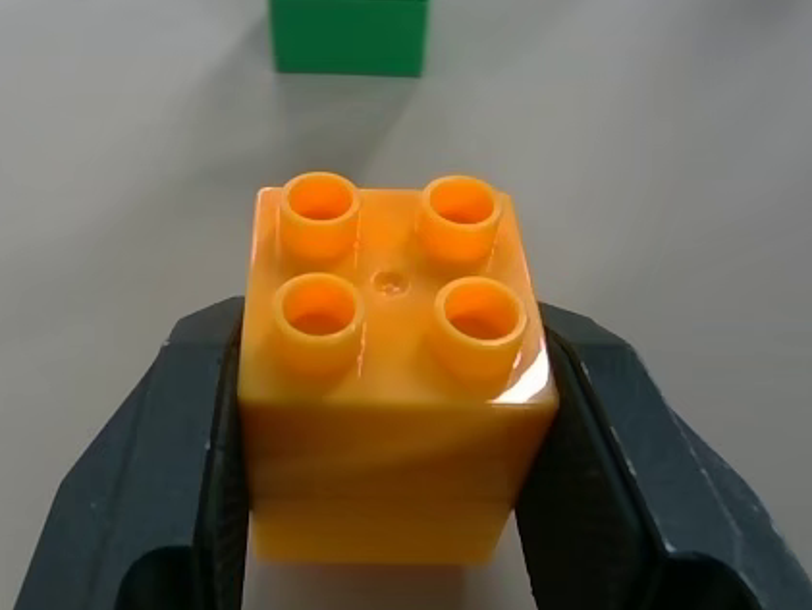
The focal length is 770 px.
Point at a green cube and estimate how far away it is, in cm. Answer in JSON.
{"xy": [324, 35], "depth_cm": 15.4}
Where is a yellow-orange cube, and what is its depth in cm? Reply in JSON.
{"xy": [396, 392], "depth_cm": 7.3}
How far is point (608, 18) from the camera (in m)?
0.161
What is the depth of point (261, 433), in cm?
7.5
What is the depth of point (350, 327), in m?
0.071
